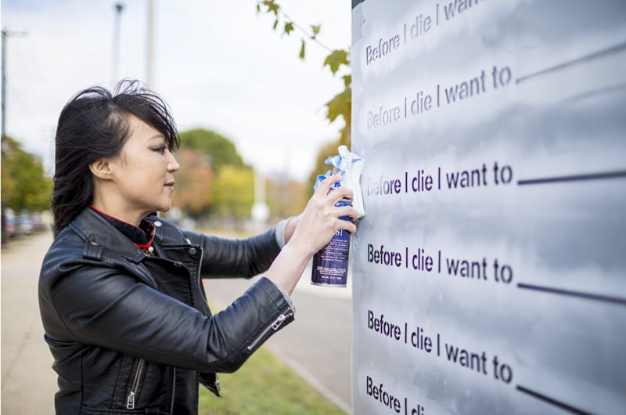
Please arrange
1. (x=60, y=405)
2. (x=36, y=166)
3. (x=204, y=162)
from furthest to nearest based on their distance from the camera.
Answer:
(x=204, y=162), (x=36, y=166), (x=60, y=405)

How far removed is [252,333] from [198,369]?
20cm

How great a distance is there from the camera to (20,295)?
7504 mm

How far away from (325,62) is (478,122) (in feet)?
4.27

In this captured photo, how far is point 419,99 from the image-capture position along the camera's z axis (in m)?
1.28

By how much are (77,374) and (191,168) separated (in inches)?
2143

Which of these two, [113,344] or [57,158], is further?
[57,158]

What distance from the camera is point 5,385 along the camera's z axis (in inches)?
162

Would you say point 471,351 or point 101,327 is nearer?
point 471,351

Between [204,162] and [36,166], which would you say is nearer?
[36,166]

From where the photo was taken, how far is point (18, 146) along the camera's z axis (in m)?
12.7

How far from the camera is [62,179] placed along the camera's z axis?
1639mm

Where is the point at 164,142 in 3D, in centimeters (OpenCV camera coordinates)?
(-57, -25, 170)

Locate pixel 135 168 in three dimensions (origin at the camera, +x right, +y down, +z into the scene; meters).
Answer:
(-0.63, -0.14, 1.58)

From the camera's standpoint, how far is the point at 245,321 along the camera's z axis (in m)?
1.31

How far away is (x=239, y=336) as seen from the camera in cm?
130

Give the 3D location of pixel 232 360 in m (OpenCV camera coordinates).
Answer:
(-0.24, 0.45, 1.29)

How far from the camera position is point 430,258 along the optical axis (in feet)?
4.04

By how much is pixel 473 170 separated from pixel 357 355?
2.81ft

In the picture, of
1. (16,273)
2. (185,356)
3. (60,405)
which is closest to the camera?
(185,356)

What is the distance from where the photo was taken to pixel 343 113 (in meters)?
2.24

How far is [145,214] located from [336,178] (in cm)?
78

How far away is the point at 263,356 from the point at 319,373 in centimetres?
77
